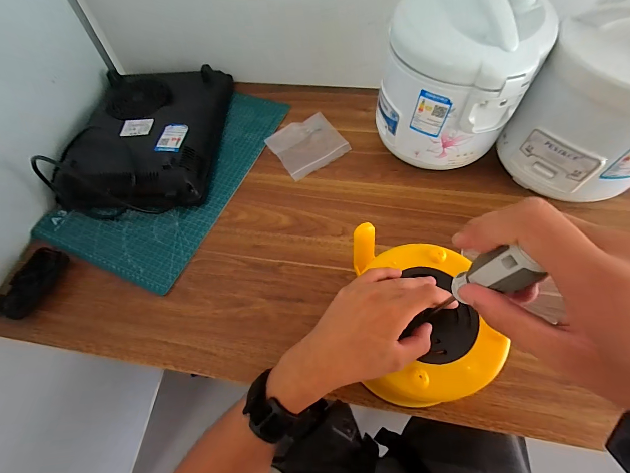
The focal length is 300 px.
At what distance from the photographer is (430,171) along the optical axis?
524 mm

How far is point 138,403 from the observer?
1026 millimetres

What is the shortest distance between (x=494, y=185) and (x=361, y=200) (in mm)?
225

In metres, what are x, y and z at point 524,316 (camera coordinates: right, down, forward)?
(0.111, 0.042, 0.158)

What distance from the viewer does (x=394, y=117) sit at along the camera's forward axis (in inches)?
18.23

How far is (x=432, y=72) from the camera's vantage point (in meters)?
0.38

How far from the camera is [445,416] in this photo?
35.4cm

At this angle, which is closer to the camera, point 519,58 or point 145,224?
point 519,58

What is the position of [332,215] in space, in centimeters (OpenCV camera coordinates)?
(2.9, -3.5, 49.7)

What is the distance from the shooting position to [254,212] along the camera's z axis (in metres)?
0.51

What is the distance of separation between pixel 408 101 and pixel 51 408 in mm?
1085

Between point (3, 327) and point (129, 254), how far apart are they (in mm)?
193

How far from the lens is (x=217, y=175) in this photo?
1.796 feet

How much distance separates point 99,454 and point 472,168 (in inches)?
51.15

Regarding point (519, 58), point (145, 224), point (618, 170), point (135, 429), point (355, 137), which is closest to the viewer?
point (519, 58)

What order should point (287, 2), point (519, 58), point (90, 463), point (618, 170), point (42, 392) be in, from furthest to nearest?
1. point (90, 463)
2. point (42, 392)
3. point (287, 2)
4. point (618, 170)
5. point (519, 58)

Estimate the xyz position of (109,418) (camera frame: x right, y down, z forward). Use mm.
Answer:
(-651, 578, 942)

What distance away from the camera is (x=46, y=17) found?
1.722 feet

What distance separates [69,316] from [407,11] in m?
0.65

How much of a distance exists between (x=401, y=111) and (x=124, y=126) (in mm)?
502

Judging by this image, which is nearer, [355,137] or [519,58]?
[519,58]

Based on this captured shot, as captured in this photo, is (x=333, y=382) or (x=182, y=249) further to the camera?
(x=182, y=249)

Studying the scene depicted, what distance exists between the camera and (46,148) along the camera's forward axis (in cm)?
54.7
